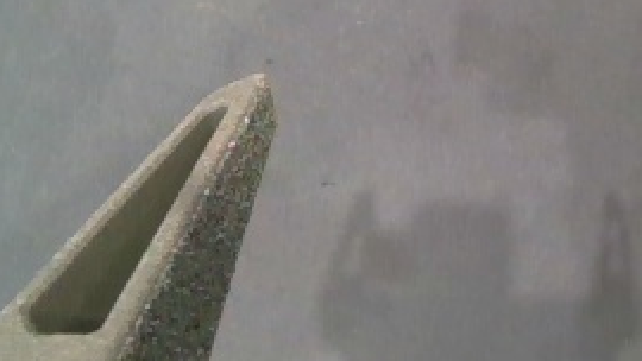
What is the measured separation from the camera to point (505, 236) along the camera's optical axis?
1.057ft

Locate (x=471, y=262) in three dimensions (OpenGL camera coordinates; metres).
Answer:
(0.064, -0.035, -0.325)

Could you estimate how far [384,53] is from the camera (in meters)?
0.330

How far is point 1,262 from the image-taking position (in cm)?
35.6

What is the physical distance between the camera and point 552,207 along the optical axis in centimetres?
31.9

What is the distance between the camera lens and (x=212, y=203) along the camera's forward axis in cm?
10.5

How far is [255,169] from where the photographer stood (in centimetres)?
12.6

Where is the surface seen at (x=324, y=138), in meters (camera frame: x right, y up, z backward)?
(0.003, 0.018, -0.335)

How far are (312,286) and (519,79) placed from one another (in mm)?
124

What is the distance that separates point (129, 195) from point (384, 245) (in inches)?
9.21

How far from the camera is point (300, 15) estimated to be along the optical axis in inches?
13.24

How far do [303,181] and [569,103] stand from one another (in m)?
0.118

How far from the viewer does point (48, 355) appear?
0.272 feet

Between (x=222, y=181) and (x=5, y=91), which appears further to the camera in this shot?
(x=5, y=91)

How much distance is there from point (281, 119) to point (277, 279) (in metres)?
0.067

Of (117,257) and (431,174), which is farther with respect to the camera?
(431,174)

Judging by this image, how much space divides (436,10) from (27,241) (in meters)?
0.194

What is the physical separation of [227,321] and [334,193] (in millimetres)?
68

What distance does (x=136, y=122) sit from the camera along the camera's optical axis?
0.348m

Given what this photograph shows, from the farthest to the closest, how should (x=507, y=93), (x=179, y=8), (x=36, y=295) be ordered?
(x=179, y=8)
(x=507, y=93)
(x=36, y=295)

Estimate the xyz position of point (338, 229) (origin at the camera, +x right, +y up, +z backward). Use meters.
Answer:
(0.009, -0.020, -0.334)

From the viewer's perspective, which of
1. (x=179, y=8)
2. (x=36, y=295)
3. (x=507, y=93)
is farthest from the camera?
(x=179, y=8)

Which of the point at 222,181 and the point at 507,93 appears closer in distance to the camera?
the point at 222,181
